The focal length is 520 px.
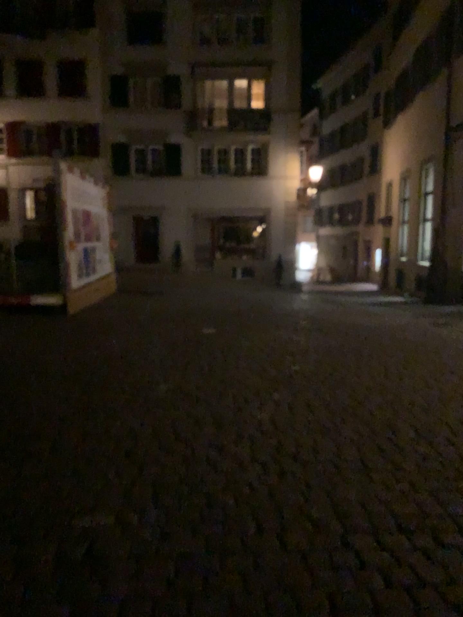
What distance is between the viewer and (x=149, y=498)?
273 centimetres

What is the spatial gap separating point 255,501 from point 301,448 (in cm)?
77

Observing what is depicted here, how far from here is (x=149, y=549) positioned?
7.49ft

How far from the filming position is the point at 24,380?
15.1ft

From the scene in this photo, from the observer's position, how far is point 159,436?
3.55 meters

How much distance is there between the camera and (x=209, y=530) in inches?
96.5

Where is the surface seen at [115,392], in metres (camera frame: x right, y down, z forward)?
(-0.98, 0.78, 4.43)

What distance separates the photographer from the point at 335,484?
9.60 ft

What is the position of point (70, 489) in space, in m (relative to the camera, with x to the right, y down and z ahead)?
(-0.86, 1.00, 2.79)

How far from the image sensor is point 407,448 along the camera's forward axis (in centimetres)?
344

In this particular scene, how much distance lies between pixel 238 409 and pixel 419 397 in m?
1.60

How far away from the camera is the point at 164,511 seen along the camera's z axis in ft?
8.59

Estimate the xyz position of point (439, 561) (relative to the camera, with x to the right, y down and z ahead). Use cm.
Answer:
(90, 113, 226)

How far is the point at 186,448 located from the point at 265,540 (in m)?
1.09

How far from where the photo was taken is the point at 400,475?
3059 mm
